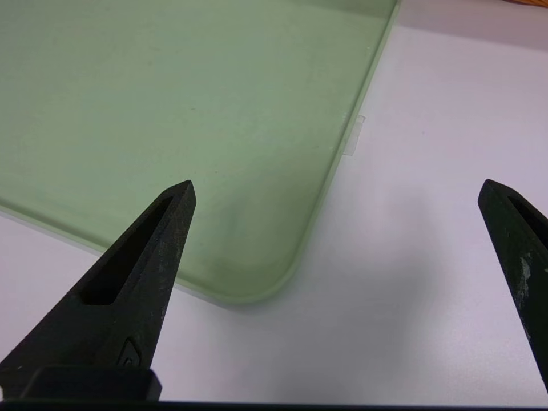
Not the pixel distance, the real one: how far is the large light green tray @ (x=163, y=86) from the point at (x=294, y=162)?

12.0 cm.

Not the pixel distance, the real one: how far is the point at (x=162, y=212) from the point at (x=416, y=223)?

15.1 cm.

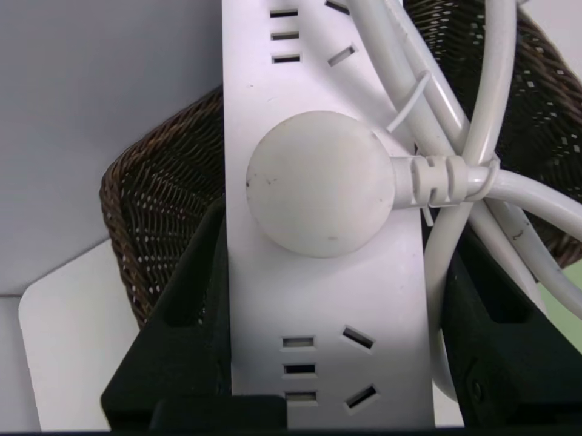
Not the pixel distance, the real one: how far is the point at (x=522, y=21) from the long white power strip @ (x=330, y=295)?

22.3 cm.

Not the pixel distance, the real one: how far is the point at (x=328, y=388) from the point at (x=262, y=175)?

5.7 cm.

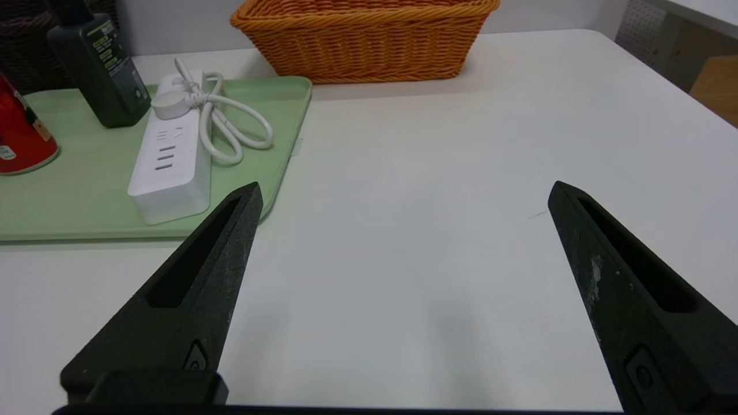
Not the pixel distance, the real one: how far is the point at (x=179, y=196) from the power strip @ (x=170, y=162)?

3.8 cm.

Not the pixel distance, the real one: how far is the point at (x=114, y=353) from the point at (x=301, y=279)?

17.8 cm.

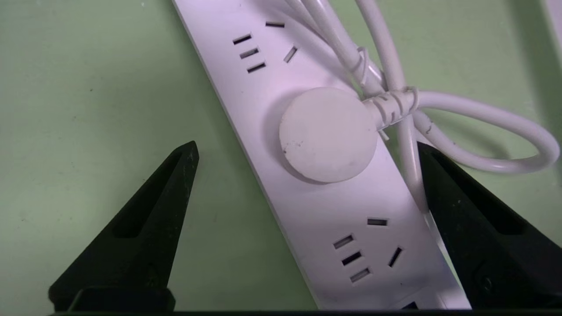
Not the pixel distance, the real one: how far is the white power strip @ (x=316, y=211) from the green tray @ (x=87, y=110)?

11.8 cm.

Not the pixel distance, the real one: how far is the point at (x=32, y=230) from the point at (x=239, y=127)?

10.8 cm.

